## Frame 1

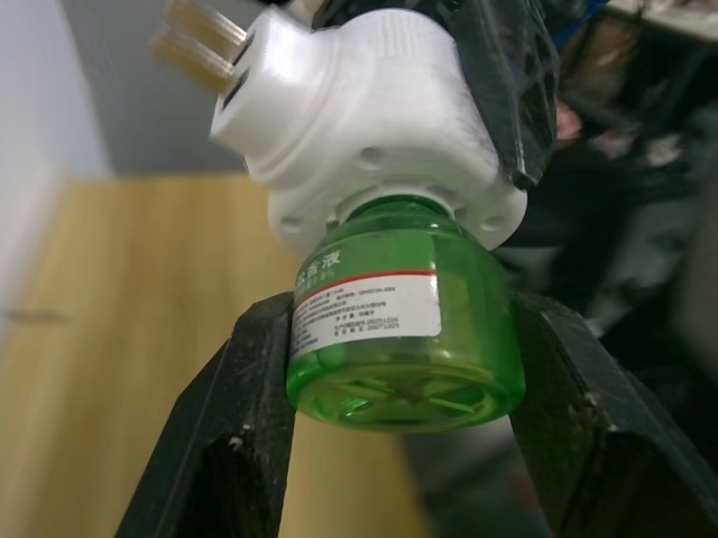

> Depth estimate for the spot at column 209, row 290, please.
16.3 inches
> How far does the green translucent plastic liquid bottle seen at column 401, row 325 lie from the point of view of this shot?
2.5 inches
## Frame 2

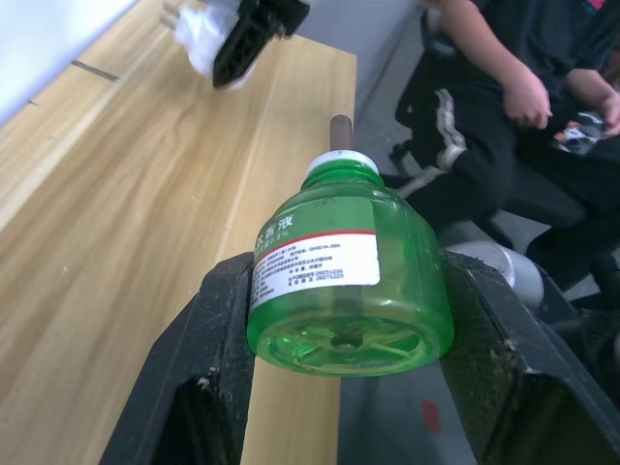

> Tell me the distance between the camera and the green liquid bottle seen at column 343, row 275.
2.6 inches
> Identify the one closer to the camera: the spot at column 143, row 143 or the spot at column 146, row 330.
The spot at column 146, row 330
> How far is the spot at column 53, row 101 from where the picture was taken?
12.5 inches
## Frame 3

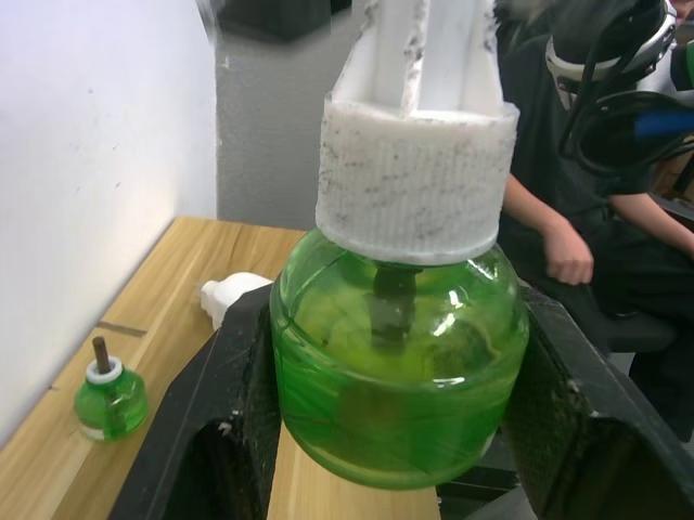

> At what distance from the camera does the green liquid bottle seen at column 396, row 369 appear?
2.4 inches
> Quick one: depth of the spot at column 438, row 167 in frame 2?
36.2 inches
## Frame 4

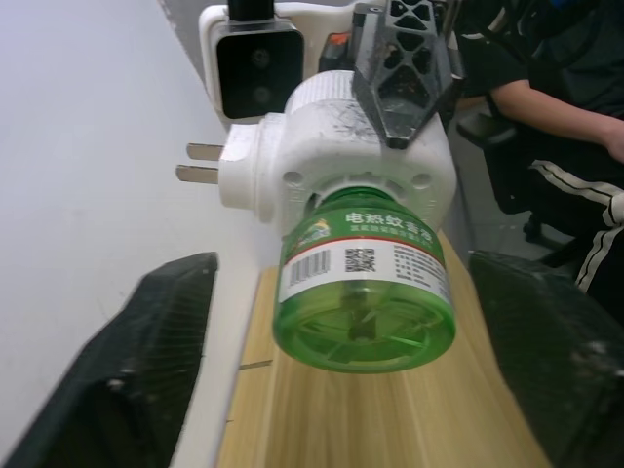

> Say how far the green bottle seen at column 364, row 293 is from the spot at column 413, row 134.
1.8 inches
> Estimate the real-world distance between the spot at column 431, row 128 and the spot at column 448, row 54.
0.9 inches
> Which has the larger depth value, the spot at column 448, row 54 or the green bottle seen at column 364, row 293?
The spot at column 448, row 54
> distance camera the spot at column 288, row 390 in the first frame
2.8 inches
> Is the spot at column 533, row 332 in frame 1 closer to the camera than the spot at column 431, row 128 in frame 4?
Yes
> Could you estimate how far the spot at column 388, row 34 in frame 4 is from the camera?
4.1 inches
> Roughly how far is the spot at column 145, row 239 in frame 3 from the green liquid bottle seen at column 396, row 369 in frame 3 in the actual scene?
19.0 inches
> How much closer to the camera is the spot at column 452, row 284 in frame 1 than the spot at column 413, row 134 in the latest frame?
1.1 inches
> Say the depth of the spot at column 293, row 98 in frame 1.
3.3 inches
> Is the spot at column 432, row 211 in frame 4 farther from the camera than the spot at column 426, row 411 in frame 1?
Yes
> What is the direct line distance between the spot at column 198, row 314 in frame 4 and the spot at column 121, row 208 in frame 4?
13.0 inches
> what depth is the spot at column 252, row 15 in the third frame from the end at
11.5 inches
